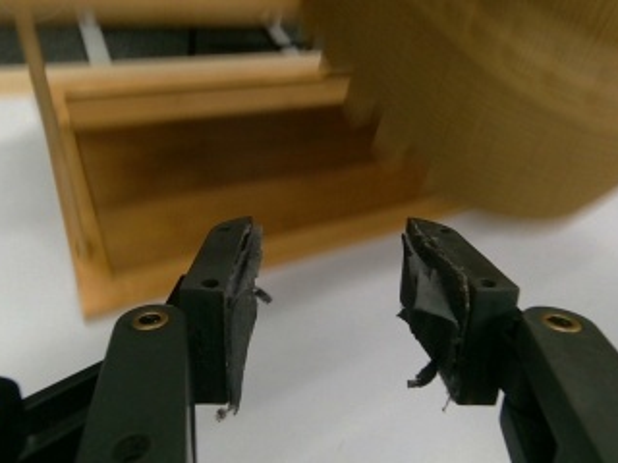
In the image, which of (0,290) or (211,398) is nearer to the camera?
(211,398)

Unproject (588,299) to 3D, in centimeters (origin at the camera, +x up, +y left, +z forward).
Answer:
(-5.9, -23.9, 36.5)

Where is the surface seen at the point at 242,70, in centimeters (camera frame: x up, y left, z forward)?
(16.8, 7.0, 43.4)

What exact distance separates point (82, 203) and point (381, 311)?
0.223 meters

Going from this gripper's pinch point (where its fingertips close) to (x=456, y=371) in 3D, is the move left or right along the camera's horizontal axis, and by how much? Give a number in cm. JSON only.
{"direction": "right", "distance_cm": 2.2}

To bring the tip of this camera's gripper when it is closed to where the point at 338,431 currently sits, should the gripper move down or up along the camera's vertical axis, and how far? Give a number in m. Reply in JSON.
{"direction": "down", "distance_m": 0.109}

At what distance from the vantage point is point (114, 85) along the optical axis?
36.3cm

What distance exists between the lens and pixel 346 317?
29.3 cm

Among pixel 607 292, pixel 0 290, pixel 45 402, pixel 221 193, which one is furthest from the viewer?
pixel 607 292

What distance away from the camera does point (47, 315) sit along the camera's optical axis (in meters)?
0.238

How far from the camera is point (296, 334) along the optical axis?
0.275 metres

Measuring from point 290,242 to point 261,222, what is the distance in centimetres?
2.7

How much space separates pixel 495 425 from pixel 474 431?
0.056ft

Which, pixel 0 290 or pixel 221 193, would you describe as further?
pixel 221 193

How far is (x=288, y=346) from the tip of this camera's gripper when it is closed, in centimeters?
16.9

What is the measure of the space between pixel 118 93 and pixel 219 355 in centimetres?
34.8

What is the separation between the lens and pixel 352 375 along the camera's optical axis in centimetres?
26.8

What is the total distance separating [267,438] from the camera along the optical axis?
23.1 centimetres

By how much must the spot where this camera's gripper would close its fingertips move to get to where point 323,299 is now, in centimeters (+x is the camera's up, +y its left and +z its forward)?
(-4.1, -0.4, 18.2)

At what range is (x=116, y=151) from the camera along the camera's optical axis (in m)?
0.325

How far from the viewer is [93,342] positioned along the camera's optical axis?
236mm

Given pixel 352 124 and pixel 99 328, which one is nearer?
pixel 99 328

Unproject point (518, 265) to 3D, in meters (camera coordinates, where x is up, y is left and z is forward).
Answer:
(-0.029, -0.182, 0.369)

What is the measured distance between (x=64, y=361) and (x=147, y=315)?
0.647ft

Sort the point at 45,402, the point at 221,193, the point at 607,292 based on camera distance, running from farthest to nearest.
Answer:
1. the point at 607,292
2. the point at 221,193
3. the point at 45,402

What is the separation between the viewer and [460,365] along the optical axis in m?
0.078

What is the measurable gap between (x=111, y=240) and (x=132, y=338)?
0.235 meters
